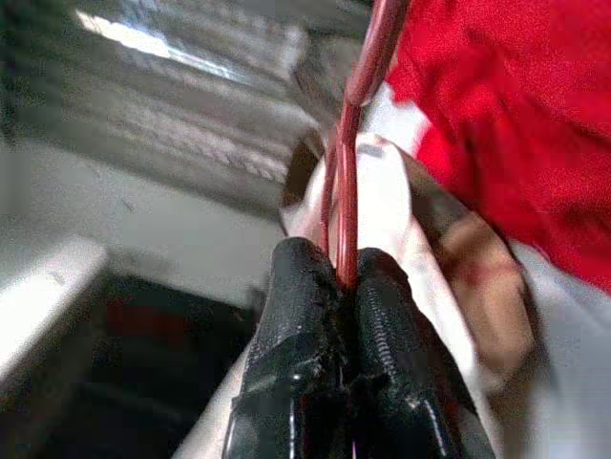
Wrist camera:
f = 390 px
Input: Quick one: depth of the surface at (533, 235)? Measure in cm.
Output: 19.9 centimeters
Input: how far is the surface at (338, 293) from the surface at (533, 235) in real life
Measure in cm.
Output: 17.0 centimeters
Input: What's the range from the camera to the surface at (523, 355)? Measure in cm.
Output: 19.2 centimeters
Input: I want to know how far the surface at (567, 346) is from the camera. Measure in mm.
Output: 173 millimeters
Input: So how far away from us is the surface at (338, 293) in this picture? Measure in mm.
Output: 72 millimeters
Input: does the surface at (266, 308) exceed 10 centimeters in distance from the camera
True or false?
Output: False
